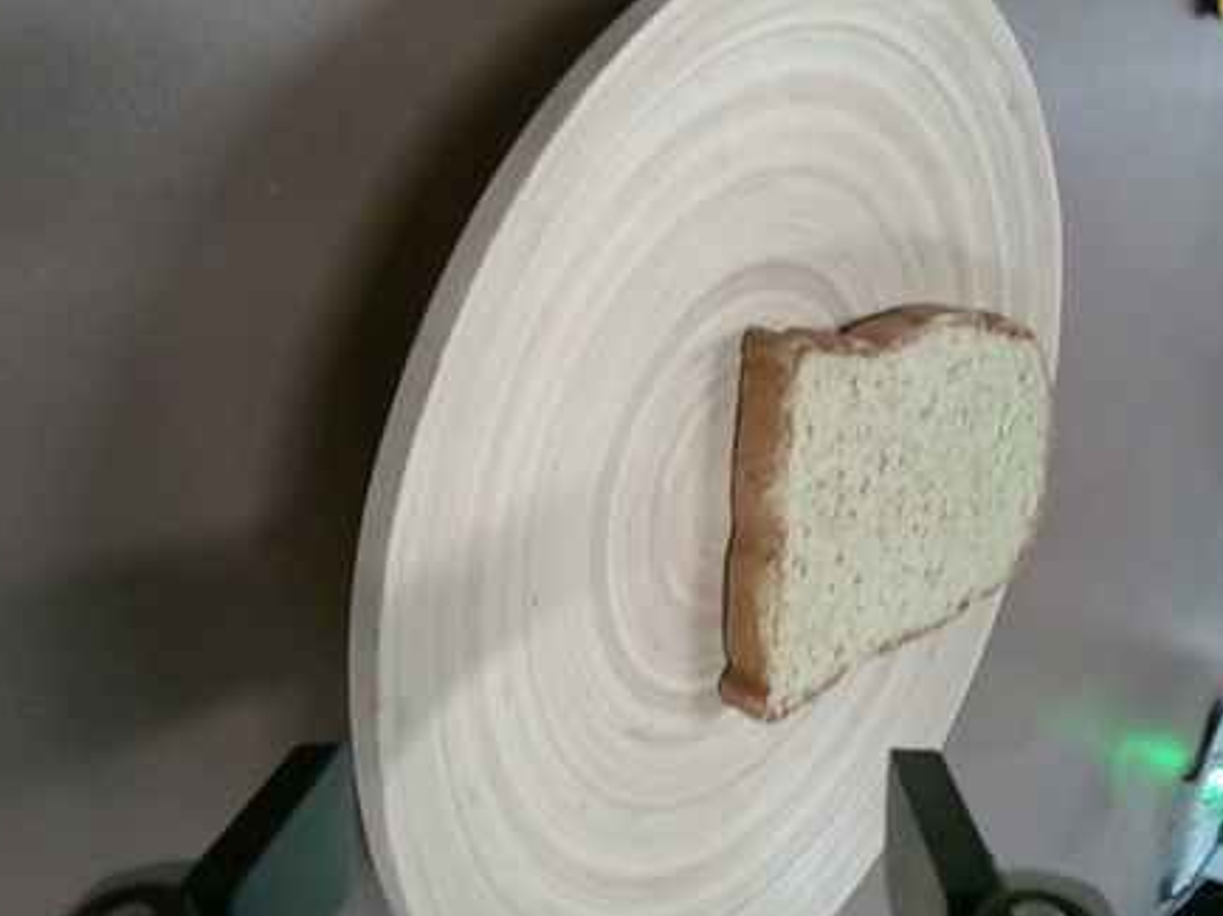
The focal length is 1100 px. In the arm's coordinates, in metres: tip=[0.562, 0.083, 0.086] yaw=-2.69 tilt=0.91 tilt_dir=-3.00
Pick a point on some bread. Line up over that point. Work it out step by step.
Bread: at (891, 443)
Spot straight below the gripper: (400, 705)
Offset right in the picture ≈ 0.187 m
Offset up in the picture ≈ -0.008 m (as if seen from straight overhead; perspective puts the point's pixel above the landing spot)
Picture right, in the arm's axes = (cos(yaw), sin(yaw)) = (cos(-2.69), sin(-2.69)) = (-0.900, -0.436)
Picture up, in the arm's axes = (-sin(yaw), cos(yaw)) = (0.436, -0.900)
Move = offset right * picture right + offset up * picture up = 0.187 * (-0.900, -0.436) + (-0.008) * (0.436, -0.900) = (-0.172, -0.074) m
Target = tip + move = (0.562, 0.083) + (-0.172, -0.074) = (0.390, 0.009) m
Distance to move = sqrt((-0.172)^2 + (-0.074)^2) = 0.187 m
Lined up already (within 0.02 m)? 0.187 >= 0.02, so no
